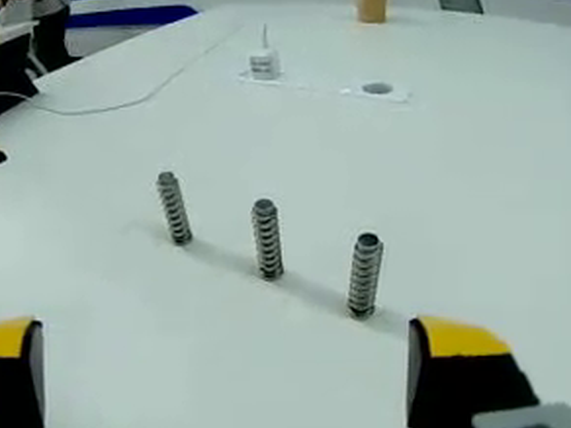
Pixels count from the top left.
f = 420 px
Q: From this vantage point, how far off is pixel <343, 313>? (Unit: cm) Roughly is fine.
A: About 25 centimetres
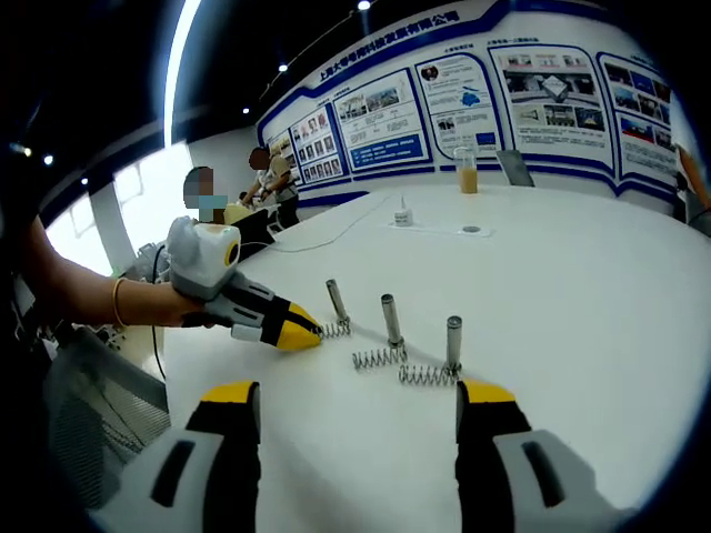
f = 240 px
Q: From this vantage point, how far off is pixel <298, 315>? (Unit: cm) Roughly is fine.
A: About 27 centimetres
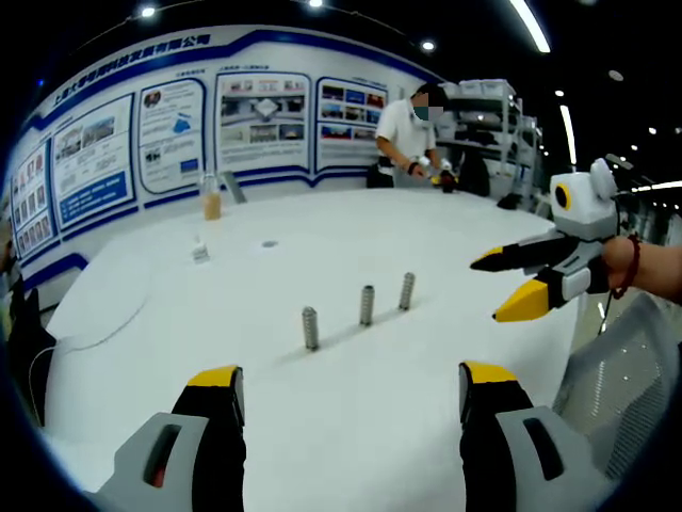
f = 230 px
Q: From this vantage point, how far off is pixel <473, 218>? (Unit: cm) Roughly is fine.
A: About 84 centimetres
